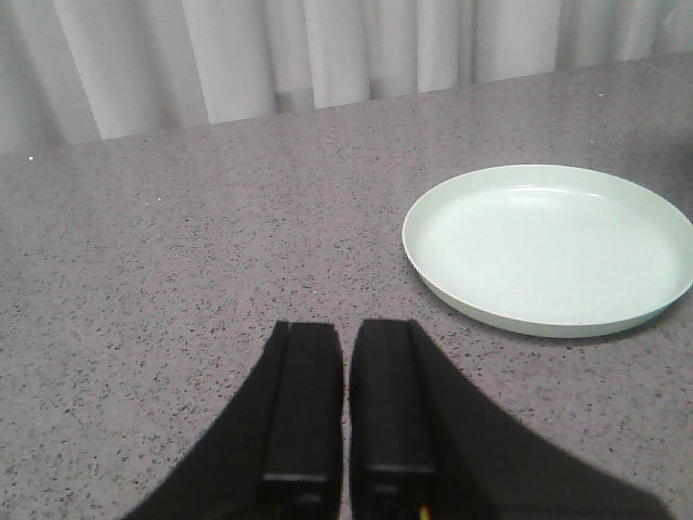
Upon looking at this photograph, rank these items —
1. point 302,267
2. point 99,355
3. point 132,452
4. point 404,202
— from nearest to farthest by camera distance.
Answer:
1. point 132,452
2. point 99,355
3. point 302,267
4. point 404,202

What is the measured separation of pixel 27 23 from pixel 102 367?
481mm

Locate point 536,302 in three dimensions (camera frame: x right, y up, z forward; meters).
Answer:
(0.114, -0.040, 0.323)

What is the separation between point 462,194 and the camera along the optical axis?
16.60 inches

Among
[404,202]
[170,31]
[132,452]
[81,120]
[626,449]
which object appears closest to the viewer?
[626,449]

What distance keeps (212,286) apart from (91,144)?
0.354 m

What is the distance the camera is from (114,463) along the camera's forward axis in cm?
26.4

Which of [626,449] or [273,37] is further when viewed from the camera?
[273,37]

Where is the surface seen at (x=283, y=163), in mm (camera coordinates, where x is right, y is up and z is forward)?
(-64, 73, 531)

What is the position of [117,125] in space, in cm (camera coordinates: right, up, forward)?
(-27.3, 13.2, 63.5)

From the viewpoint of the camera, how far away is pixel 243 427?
7.7 centimetres

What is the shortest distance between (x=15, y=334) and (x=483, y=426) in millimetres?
370

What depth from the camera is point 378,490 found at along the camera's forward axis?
0.075 metres

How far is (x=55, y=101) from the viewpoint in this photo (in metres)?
0.661

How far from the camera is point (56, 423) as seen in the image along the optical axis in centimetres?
29.0

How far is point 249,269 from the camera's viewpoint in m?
0.387

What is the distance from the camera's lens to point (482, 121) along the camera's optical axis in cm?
56.1

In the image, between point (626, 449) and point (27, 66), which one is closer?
point (626, 449)

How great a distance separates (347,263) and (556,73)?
43.7 cm

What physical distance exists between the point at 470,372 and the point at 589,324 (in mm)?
66

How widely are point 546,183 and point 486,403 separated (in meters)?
0.375

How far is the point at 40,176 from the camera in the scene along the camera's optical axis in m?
0.567
